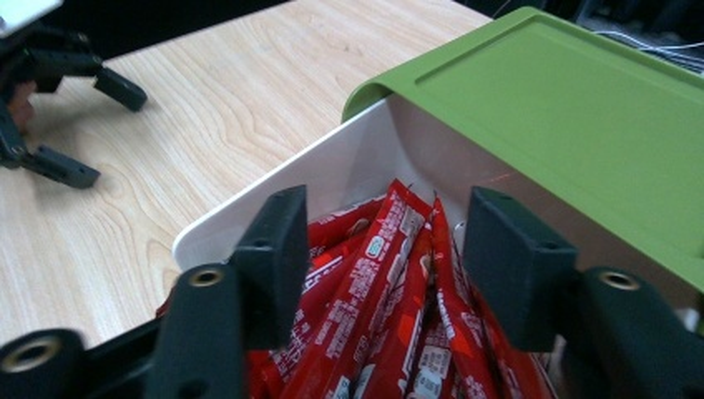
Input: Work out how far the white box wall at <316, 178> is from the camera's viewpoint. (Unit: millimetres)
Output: I'd estimate 168 millimetres.
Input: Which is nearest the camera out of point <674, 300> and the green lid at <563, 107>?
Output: point <674, 300>
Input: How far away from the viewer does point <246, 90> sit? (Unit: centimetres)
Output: 36.6 centimetres or so.
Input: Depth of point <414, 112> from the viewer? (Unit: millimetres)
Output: Point <414, 112> sits about 178 millimetres away.
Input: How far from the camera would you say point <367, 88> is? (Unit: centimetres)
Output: Roughly 16.2 centimetres from the viewpoint.
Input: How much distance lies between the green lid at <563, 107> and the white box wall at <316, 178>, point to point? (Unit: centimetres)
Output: Around 11.4 centimetres, point to point.
